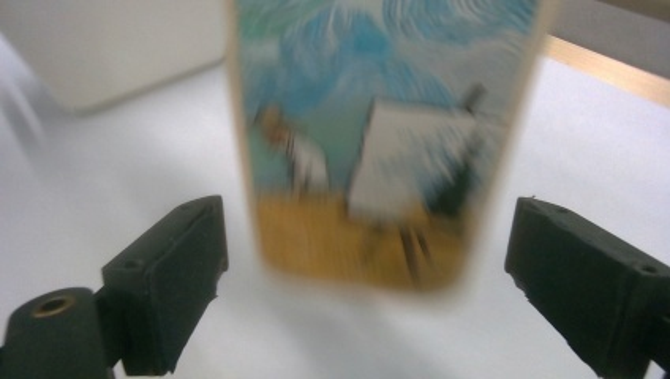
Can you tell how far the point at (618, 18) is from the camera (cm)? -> 190cm
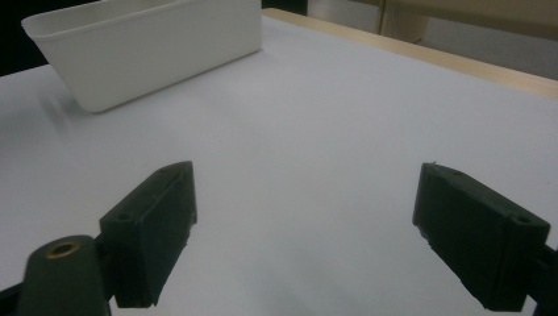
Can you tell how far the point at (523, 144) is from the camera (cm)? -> 26cm
